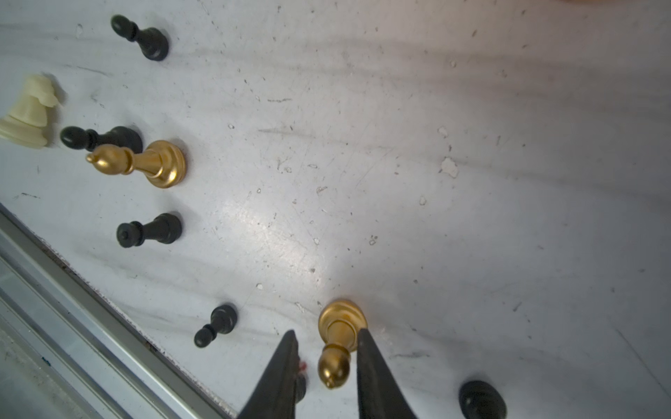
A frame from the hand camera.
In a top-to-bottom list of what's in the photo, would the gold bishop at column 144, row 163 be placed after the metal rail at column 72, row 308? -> no
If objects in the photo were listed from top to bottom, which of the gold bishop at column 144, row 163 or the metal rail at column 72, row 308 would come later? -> the metal rail
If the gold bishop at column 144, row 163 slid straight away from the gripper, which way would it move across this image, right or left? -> left
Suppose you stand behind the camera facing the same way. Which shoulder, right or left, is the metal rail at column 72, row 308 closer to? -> left
